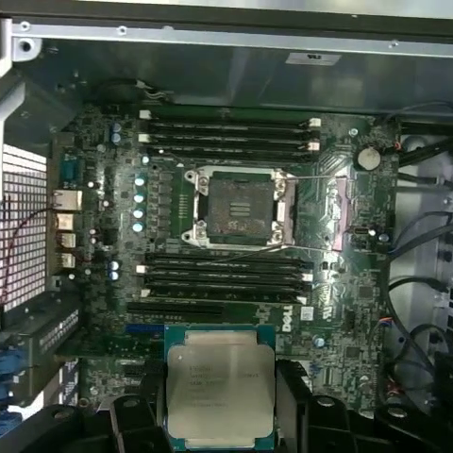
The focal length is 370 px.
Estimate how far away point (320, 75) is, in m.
0.252
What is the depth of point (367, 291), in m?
0.349
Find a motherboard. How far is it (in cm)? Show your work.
Location: (200, 214)
Opposite edges: (57, 253), (381, 263)
Size in the image = sqrt((381 - 57)**2 + (263 - 253)**2) = 324 px
Real size ~ 29.7 cm
Distance from the camera = focal length * real size / size in the image = 370 * 29.7 / 324 = 33.9 cm
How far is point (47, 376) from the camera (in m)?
0.272
